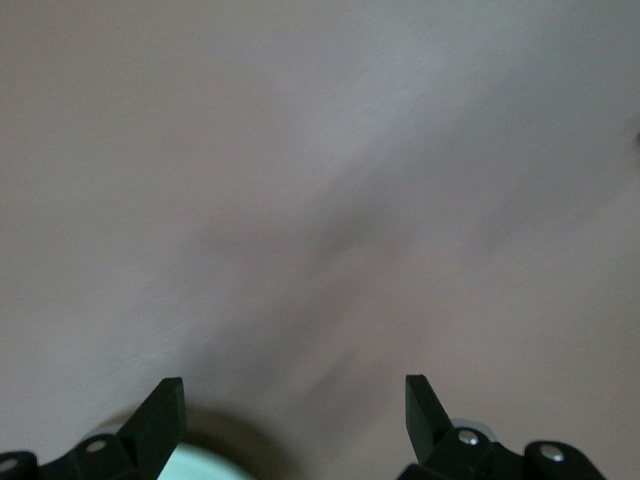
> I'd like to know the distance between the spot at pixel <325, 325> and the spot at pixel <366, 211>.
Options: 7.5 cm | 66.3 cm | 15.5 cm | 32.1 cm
7.5 cm
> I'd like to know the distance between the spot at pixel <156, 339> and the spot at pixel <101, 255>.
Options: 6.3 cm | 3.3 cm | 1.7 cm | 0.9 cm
6.3 cm
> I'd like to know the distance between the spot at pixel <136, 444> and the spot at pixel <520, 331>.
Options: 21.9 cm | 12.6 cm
21.9 cm
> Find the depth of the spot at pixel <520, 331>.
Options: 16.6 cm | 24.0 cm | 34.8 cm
24.0 cm
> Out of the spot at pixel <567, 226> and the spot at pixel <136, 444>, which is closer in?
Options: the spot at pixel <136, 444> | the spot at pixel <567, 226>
the spot at pixel <136, 444>
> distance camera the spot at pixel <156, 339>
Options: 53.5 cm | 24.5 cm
24.5 cm
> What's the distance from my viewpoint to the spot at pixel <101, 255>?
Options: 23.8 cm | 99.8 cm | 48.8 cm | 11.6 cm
23.8 cm
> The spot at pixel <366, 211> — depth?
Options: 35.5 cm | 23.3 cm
23.3 cm
